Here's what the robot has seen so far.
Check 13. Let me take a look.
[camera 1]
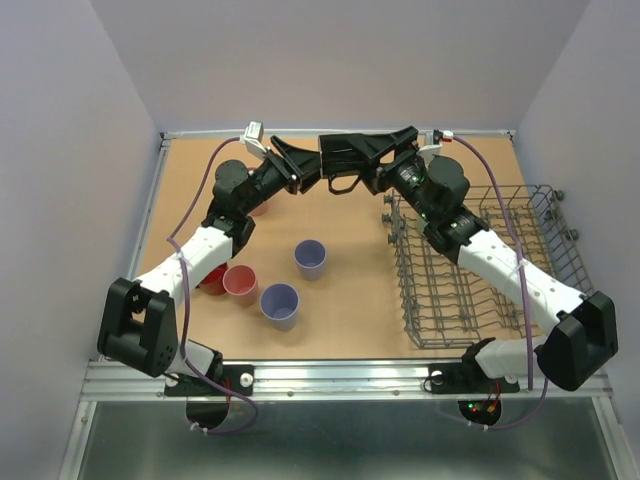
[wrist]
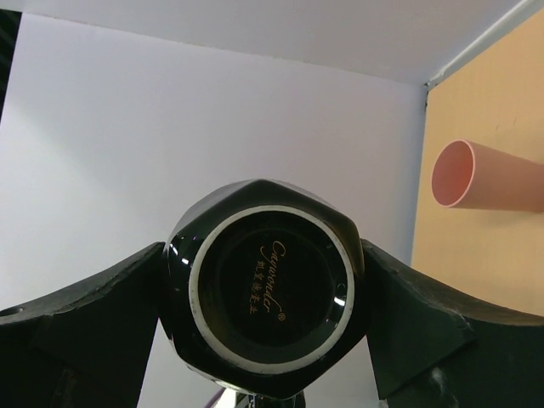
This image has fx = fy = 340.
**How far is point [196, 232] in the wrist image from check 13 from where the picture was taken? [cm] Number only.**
10.6

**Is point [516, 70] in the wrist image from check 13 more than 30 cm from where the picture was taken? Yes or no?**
Yes.

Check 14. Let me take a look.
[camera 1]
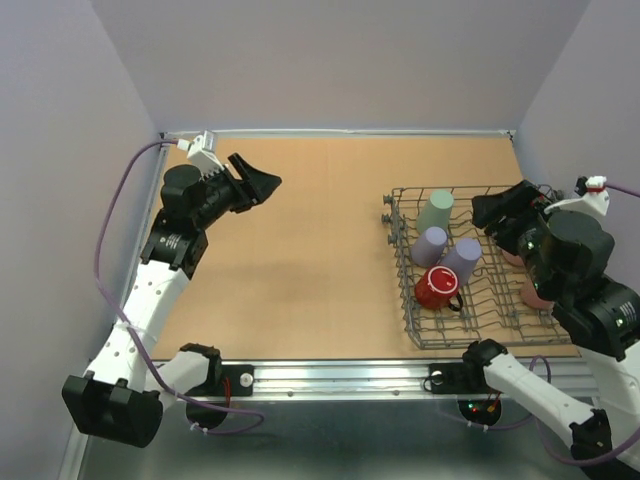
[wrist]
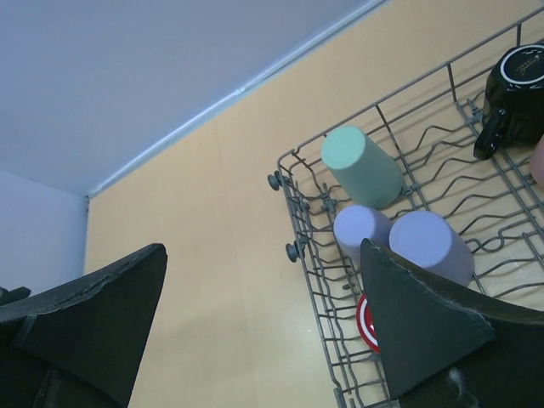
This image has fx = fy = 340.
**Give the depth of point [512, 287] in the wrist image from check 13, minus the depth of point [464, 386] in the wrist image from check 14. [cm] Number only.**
38.9

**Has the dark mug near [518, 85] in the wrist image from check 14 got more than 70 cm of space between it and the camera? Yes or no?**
No.

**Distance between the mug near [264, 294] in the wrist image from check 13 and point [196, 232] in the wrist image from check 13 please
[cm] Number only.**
3.0

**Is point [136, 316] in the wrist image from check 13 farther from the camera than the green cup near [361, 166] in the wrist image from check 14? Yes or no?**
No.

